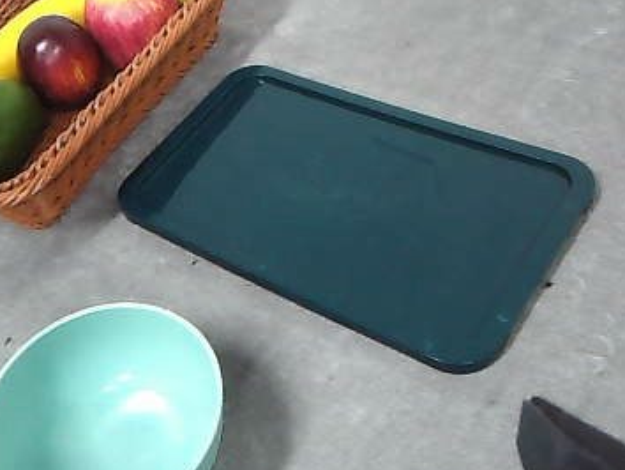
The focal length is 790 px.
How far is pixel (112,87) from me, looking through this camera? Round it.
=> about 51 centimeters
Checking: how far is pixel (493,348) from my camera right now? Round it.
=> about 42 centimeters
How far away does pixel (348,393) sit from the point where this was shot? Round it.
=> about 42 centimeters
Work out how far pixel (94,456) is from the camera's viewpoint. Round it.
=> about 40 centimeters
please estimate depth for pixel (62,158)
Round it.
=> about 48 centimeters
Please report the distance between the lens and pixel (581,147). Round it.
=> about 51 centimeters
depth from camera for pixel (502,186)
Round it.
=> about 49 centimeters
